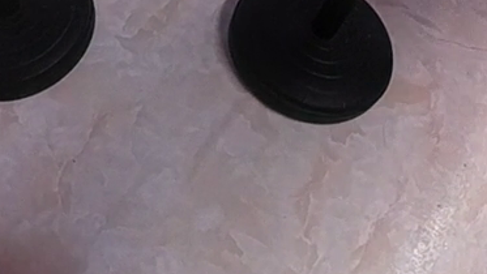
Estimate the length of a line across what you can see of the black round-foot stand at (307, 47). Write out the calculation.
Physical size ≈ 11.1 cm
Endpoints: (237, 3), (382, 95)
Apparent size = √((382 - 237)² + (95 - 3)²) = 172 px
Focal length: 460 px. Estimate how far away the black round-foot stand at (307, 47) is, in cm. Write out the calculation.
Distance = focal length × physical size / apparent size = 460 × 11.1 / 172 = 29.7 cm
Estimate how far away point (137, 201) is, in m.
0.251
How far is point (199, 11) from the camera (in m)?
0.301
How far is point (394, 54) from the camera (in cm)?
31.7
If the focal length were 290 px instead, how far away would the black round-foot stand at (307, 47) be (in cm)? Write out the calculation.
Distance = focal length × physical size / apparent size = 290 × 11.1 / 172 = 18.7 cm
